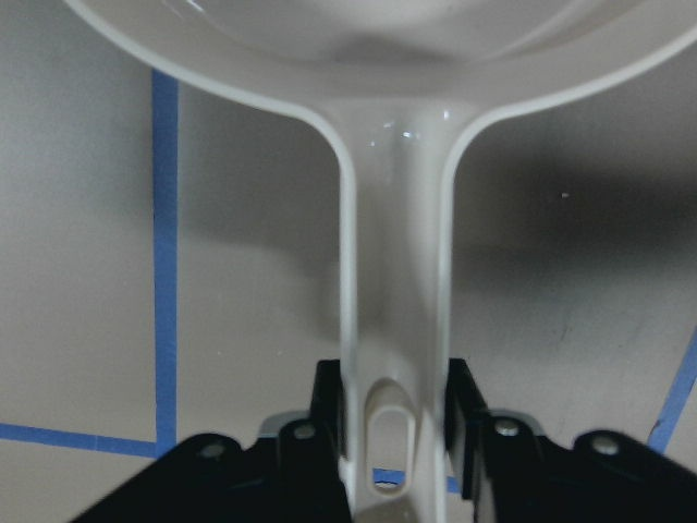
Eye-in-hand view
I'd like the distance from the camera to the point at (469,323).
Along the camera's viewing axis, the point at (469,323) is 22.3 centimetres out.

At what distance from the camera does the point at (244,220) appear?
The point at (244,220) sits 20.8 centimetres from the camera.

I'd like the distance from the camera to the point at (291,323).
The distance between the lens and the point at (291,323) is 22.4 centimetres.

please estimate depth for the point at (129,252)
From the lens, the point at (129,252) is about 21.3 centimetres away.

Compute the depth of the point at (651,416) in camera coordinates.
The point at (651,416) appears at a camera distance of 23.9 centimetres.

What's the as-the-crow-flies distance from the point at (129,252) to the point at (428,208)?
Straight-line distance, the point at (129,252) to the point at (428,208): 13.1 centimetres.

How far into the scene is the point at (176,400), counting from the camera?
The distance between the lens and the point at (176,400) is 23.8 centimetres.

